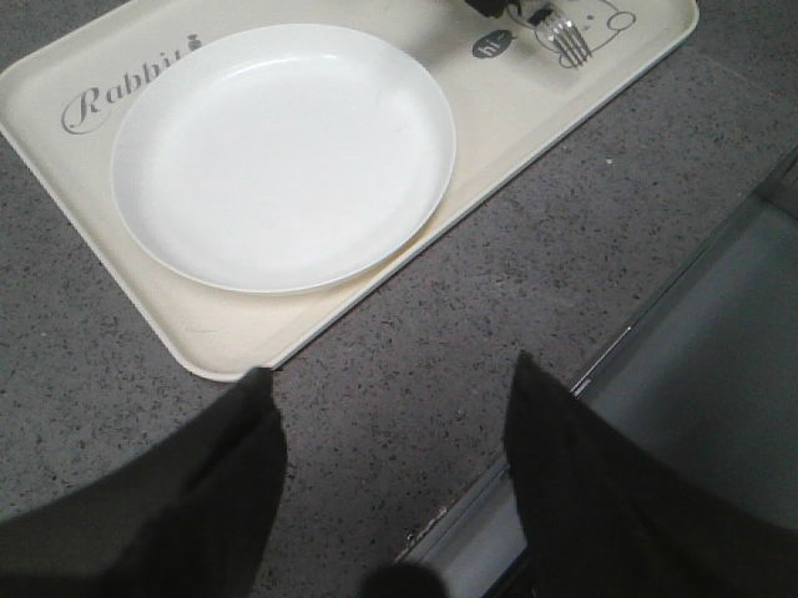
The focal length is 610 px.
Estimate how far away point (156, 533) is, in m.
0.067
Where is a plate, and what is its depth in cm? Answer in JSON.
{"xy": [283, 158], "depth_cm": 34.8}
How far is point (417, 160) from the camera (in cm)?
34.1
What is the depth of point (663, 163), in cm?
34.0
